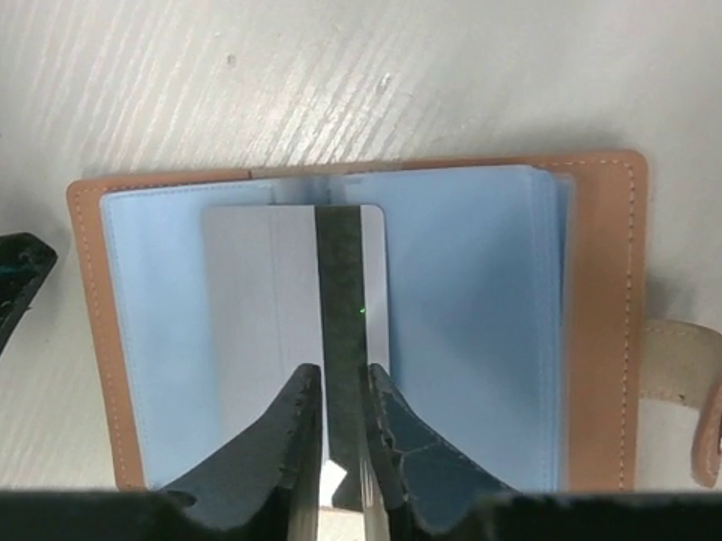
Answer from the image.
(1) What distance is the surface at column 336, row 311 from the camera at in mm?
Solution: 176 millimetres
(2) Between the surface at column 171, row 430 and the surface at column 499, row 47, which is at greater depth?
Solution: the surface at column 171, row 430
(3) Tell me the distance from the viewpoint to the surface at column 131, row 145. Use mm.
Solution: 191 millimetres
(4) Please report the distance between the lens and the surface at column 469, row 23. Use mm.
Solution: 165 millimetres
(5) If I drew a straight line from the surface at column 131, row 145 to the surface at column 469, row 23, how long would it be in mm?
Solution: 101 millimetres
